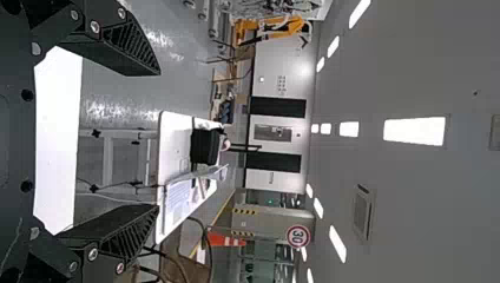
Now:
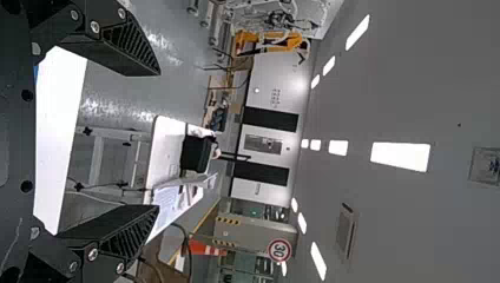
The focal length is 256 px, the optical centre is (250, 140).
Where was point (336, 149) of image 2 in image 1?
[347, 131]
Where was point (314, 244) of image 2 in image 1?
[332, 228]
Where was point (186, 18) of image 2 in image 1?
[184, 11]
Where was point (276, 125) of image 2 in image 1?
[284, 112]
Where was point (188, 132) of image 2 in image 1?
[195, 126]
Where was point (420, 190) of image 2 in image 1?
[437, 165]
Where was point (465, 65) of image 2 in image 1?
[478, 29]
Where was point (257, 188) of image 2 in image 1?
[271, 176]
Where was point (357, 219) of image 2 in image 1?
[375, 200]
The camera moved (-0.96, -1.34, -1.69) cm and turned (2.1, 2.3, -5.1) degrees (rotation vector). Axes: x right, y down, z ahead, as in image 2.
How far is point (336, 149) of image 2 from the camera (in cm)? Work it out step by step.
Match in image 1: (347, 131)
Lens distortion: small
With the camera's turn undone = (347, 131) rotated by (-2.1, -2.3, 5.1) degrees = (335, 149)
Shift in x = 335 − 336 = -1 px, too small to triangulate
Depth ≈ 517.5 cm
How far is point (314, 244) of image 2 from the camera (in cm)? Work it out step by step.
Match in image 1: (332, 228)
Lens distortion: small
With the camera's turn undone = (332, 228) rotated by (-2.1, -2.3, 5.1) degrees = (313, 244)
Shift in x = 313 − 314 = -1 px, too small to triangulate
Depth ≈ 555.6 cm
